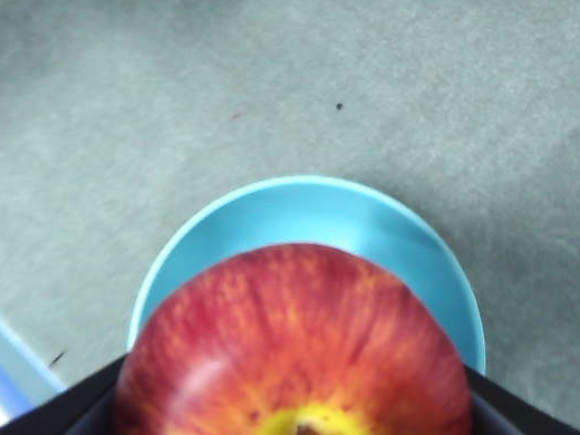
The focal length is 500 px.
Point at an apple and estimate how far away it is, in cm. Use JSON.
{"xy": [293, 386], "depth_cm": 8.2}
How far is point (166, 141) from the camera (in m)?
0.241
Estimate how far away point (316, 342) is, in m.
0.082
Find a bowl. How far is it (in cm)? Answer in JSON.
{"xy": [305, 213], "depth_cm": 19.1}
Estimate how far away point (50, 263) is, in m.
0.239
